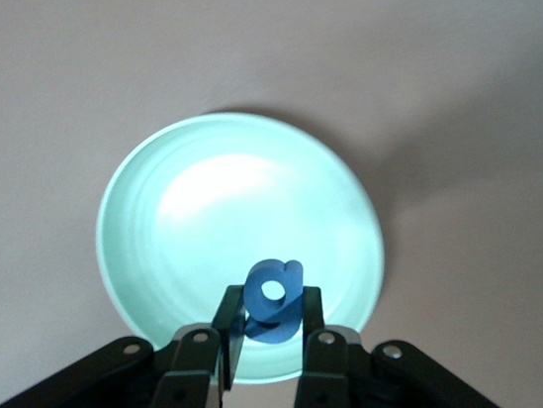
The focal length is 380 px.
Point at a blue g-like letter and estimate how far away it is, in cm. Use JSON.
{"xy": [275, 318], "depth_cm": 15.0}
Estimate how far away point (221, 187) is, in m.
0.275
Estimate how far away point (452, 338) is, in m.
0.286
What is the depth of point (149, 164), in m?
0.267
